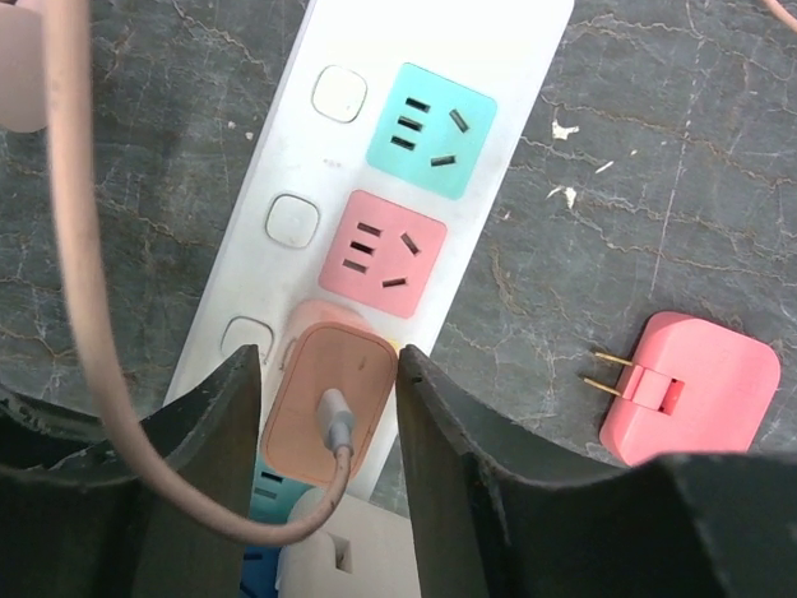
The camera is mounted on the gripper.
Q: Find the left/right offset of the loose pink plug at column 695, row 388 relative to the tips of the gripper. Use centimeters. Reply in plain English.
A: The left-right offset of the loose pink plug at column 695, row 388 with respect to the end effector is 14.3 cm right.
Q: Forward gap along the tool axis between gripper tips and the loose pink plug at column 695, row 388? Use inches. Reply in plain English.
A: The loose pink plug at column 695, row 388 lies ahead of the gripper tips, along the gripper axis, by 1.0 in.
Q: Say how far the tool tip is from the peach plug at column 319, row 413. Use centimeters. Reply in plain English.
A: The separation between the fingertips and the peach plug at column 319, row 413 measures 1.7 cm.
